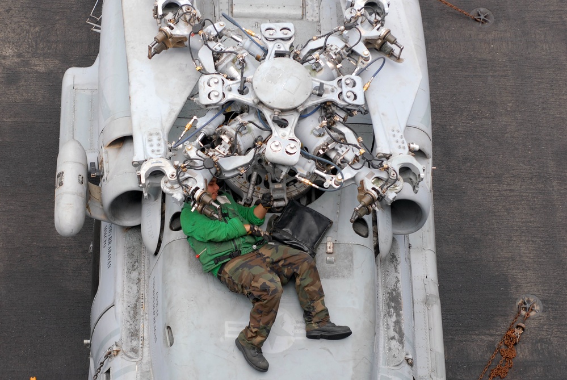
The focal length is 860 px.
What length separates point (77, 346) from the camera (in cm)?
1060

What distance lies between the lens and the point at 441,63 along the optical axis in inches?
500

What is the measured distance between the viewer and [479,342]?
36.5ft

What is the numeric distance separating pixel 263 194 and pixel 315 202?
0.55 metres

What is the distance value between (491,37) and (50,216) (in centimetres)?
696

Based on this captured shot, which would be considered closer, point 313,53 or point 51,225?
point 313,53

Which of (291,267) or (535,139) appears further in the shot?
(535,139)

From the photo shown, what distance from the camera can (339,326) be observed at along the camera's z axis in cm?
809

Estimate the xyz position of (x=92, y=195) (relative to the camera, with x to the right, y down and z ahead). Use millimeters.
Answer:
(-1951, 52, 8773)

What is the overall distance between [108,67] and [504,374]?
20.3 feet

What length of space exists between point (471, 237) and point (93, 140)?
17.0 feet

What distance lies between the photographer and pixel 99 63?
32.5 feet

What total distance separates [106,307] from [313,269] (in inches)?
94.2

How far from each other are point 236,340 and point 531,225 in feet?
18.0

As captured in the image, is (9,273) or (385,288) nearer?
(385,288)

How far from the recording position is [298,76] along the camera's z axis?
26.2 ft

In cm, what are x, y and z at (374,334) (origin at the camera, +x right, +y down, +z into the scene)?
(88, 140, 833)

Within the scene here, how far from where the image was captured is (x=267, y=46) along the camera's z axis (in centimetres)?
832

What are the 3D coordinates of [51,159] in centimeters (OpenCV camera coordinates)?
(-313, -41, 1155)

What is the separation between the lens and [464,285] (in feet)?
37.2

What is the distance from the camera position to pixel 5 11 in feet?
41.1
